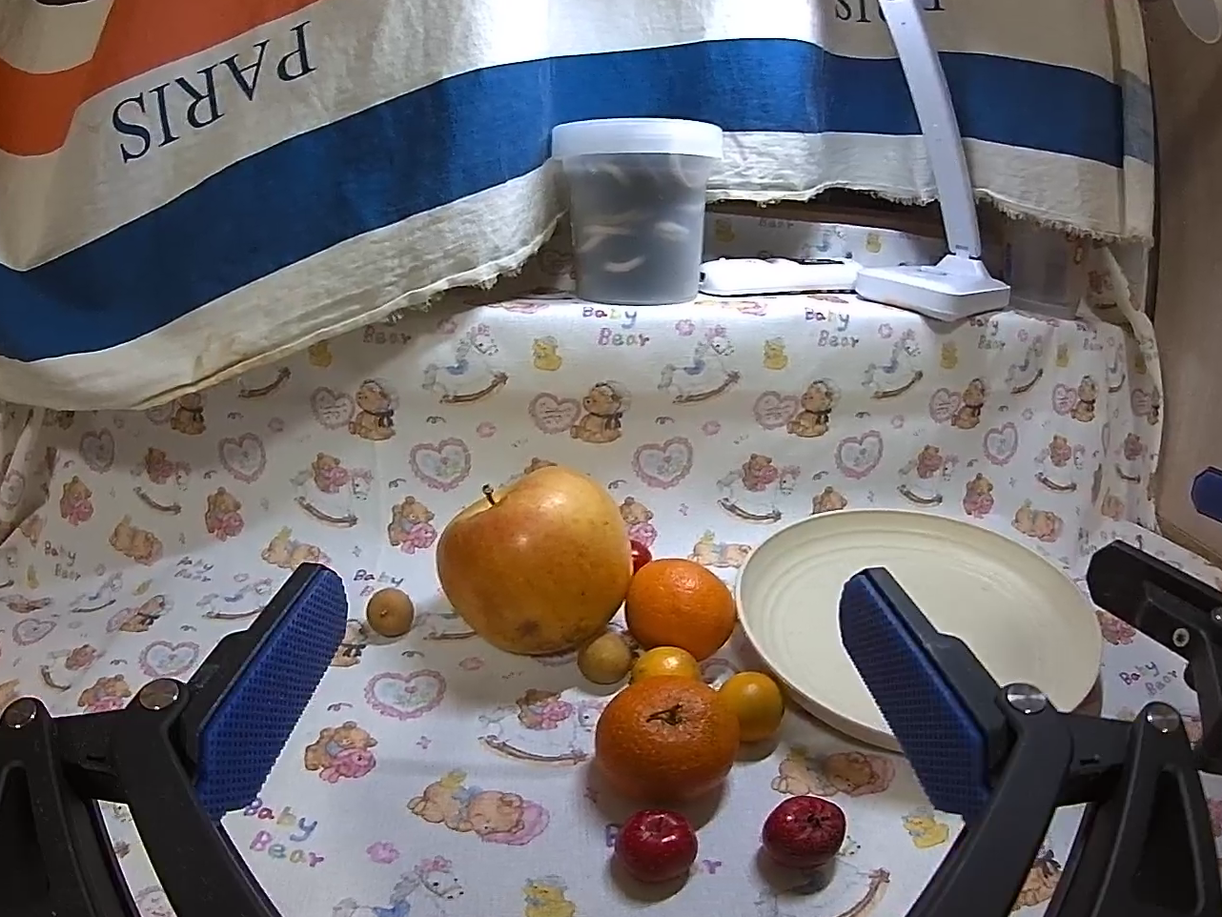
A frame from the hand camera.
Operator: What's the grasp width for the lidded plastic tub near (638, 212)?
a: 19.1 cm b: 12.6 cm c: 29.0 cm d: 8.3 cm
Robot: d
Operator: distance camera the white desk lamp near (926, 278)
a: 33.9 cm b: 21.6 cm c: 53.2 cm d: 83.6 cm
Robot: a
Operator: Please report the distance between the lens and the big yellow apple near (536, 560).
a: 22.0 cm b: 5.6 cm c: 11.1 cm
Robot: a
